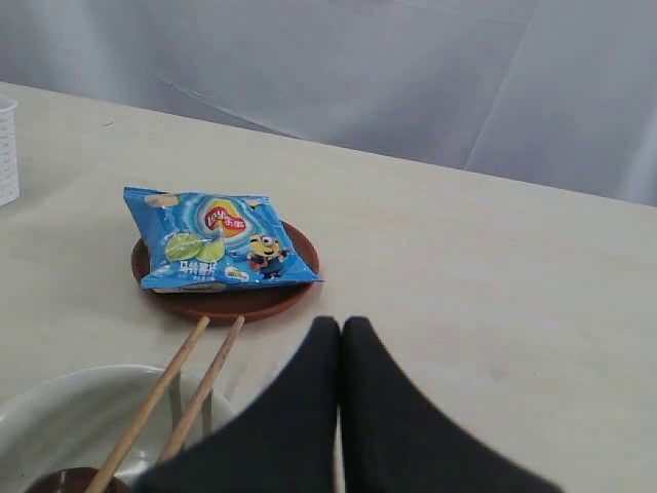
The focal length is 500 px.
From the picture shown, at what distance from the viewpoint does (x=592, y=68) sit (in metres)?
0.751

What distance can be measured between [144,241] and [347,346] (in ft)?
1.189

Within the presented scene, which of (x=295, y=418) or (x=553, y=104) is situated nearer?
(x=295, y=418)

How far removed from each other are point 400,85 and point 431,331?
1.694ft

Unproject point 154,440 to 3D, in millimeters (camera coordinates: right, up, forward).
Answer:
(-97, -120, 288)

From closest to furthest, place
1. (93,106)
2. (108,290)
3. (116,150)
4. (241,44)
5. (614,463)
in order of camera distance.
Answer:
(614,463), (108,290), (116,150), (93,106), (241,44)

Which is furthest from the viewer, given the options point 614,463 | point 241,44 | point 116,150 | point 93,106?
point 241,44

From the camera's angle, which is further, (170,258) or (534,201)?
(534,201)

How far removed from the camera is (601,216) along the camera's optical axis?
2.101 ft

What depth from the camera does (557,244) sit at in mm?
564

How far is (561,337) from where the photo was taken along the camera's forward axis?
431 millimetres

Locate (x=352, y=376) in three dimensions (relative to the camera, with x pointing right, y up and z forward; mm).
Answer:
(5, -27, 91)

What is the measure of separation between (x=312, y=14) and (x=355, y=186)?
1.118ft

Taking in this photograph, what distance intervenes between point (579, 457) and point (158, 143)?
545mm

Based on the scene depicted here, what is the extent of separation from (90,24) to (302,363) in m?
0.945

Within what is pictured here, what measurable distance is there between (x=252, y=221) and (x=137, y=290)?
0.105 metres

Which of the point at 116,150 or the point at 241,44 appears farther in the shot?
the point at 241,44

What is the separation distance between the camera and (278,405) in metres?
0.077

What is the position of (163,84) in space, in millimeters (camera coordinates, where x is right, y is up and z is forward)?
(-296, 256, 920)

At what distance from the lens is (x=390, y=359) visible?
93 mm

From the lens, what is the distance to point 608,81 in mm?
757

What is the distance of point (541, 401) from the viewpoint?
0.367 m

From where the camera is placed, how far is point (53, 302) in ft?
1.238
